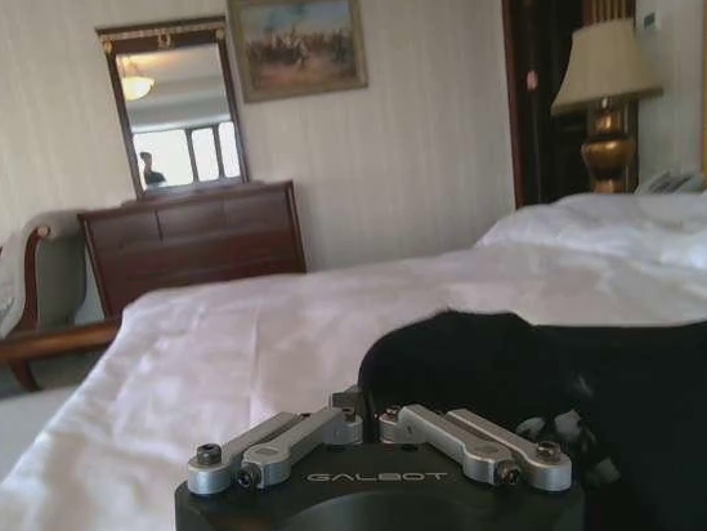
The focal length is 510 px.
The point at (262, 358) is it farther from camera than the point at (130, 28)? No.
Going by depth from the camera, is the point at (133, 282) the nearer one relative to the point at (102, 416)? No.
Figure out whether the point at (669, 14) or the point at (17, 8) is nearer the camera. point at (669, 14)
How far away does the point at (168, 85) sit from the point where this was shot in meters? 3.01
